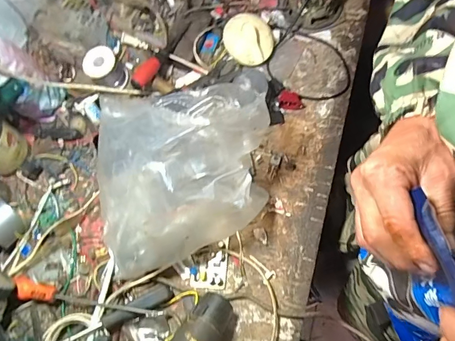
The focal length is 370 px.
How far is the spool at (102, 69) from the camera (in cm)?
57.8
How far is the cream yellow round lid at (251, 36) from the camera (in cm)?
61.3
